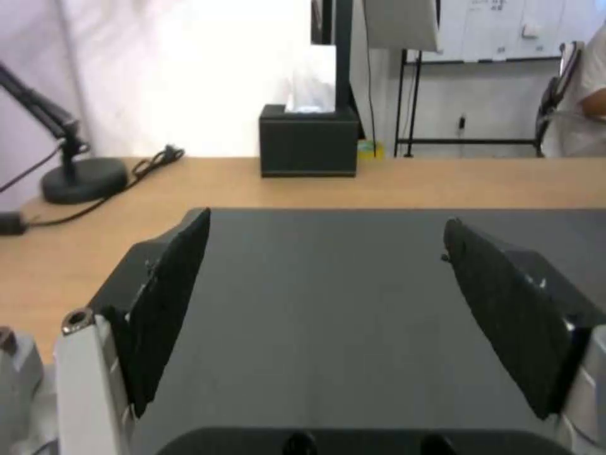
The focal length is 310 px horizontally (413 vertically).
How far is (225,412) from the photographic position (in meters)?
0.254

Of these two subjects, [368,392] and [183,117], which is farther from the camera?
[183,117]

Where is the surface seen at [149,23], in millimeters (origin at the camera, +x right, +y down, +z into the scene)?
(-330, -334, 658)

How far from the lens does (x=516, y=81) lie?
2745mm

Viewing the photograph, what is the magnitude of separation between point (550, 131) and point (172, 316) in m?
2.374

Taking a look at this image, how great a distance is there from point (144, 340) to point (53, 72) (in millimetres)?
793

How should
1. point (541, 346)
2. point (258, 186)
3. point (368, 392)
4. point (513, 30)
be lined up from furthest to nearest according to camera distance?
1. point (513, 30)
2. point (258, 186)
3. point (368, 392)
4. point (541, 346)

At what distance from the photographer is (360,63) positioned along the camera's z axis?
2685 mm

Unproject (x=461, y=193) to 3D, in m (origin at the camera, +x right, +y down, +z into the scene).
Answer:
(0.299, -0.050, 0.576)

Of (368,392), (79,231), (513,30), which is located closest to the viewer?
(368,392)

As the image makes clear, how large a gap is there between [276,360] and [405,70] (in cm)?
277.4

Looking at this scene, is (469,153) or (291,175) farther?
(469,153)

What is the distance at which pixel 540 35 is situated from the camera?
249.4 centimetres

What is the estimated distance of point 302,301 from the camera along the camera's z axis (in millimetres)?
356

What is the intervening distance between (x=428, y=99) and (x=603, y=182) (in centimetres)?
239.0

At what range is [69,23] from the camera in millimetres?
658

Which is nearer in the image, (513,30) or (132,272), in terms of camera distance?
(132,272)

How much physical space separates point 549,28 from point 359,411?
326.5cm

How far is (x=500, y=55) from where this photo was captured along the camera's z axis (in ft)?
8.245

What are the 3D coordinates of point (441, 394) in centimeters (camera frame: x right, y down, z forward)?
(12.2, 10.8, 26.7)

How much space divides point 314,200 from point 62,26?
61.4 cm

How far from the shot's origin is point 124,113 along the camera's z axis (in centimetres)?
71.7

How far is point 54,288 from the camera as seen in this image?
1.226 feet
